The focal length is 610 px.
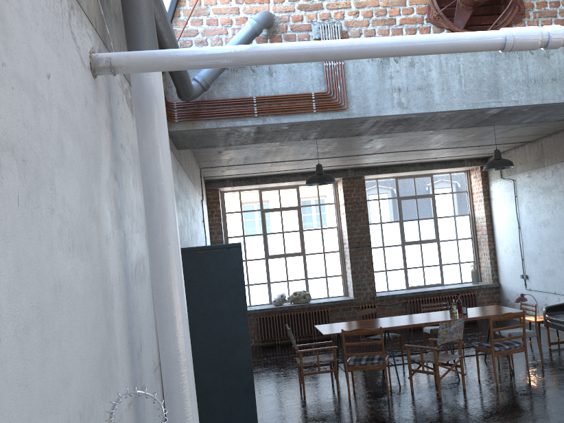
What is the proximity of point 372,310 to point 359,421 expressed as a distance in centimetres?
348

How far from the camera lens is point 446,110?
6.10 m

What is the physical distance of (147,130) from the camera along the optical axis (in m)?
2.91

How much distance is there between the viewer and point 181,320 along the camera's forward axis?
2.88 m

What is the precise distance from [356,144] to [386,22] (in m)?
4.65

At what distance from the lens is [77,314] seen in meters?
2.06

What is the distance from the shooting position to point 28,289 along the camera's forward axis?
1609mm

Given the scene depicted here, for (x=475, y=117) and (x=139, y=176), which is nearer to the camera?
(x=139, y=176)

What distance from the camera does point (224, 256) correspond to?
5310 mm

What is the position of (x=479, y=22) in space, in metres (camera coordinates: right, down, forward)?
(2.14, -2.05, 6.58)

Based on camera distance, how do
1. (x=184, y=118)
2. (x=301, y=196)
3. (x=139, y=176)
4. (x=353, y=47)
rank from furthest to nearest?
(x=301, y=196), (x=184, y=118), (x=139, y=176), (x=353, y=47)

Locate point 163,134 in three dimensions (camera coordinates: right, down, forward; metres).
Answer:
(-0.56, -0.37, 2.94)

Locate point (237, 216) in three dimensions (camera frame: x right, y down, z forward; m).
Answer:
(-1.10, 0.13, 14.99)

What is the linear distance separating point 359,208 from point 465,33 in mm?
11682

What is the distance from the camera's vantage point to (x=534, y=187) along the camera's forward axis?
12.5 m

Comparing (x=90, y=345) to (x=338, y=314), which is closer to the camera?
(x=90, y=345)

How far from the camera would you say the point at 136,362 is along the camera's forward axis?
3.09 meters

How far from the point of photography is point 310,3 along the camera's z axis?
6169 millimetres

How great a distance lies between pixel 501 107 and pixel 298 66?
2.13 m

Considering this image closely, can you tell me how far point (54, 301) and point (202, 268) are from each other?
11.4 ft

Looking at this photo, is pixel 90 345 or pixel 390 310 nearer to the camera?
pixel 90 345

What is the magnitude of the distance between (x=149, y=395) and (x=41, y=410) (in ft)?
1.47

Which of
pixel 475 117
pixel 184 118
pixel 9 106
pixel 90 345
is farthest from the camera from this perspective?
pixel 475 117
